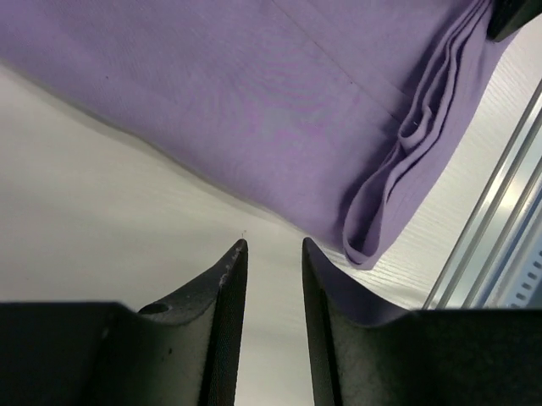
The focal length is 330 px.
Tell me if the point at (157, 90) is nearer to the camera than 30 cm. Yes
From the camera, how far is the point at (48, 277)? About 15.5 cm
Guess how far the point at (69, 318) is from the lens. About 3.4 cm
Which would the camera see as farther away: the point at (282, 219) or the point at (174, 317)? The point at (282, 219)
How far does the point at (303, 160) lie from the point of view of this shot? About 19.1 cm
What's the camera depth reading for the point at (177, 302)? About 8.0 cm
